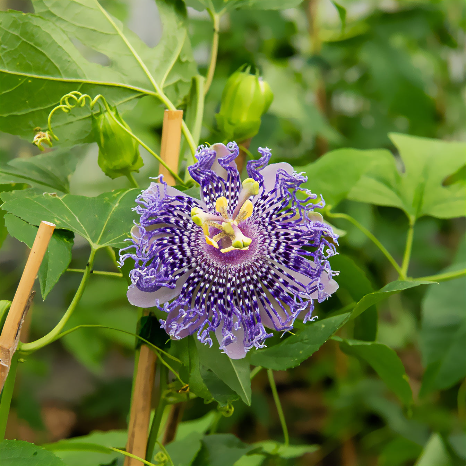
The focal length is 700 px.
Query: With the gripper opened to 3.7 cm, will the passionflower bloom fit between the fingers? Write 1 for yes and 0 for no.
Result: 0
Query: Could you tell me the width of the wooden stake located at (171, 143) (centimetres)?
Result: roughly 0.8 cm
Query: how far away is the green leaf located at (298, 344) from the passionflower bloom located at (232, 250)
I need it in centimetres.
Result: roughly 4.5 cm
